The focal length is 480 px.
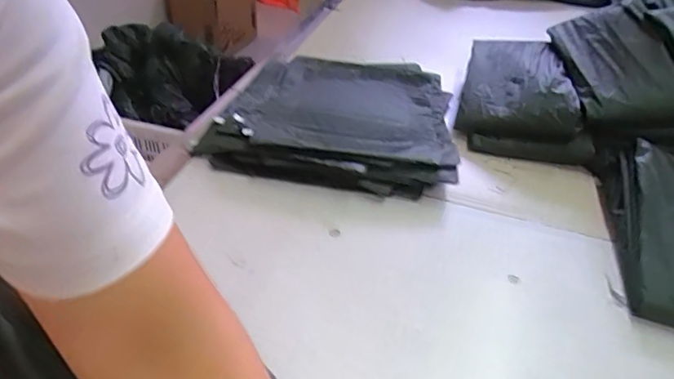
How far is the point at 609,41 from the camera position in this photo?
2.870 ft

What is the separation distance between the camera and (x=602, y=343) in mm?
494

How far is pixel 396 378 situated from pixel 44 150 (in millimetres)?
352

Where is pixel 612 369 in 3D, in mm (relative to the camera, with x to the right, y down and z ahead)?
(270, 176, 470)

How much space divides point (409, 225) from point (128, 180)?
439mm

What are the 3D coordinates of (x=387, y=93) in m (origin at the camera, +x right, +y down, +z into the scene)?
(0.092, -0.173, 0.864)

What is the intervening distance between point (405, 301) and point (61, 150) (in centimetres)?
38.4

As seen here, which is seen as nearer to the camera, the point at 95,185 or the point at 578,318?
the point at 95,185

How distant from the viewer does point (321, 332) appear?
0.474m

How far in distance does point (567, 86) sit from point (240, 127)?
520mm

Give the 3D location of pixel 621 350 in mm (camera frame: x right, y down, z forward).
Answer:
(292, 165, 491)

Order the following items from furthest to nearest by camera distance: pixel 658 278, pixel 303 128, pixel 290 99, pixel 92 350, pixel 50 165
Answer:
pixel 290 99, pixel 303 128, pixel 658 278, pixel 92 350, pixel 50 165

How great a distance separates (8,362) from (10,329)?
0.034m

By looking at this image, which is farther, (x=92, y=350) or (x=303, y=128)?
(x=303, y=128)

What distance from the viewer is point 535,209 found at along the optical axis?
674 millimetres

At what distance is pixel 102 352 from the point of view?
0.245 meters

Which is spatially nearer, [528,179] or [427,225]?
[427,225]

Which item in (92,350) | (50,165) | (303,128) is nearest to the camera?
(50,165)

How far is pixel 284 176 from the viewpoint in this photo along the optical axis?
0.662 metres

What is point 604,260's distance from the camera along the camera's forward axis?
0.591 meters

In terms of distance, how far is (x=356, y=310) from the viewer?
1.633 feet

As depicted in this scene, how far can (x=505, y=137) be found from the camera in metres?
0.760

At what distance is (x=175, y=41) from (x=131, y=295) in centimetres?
173.9
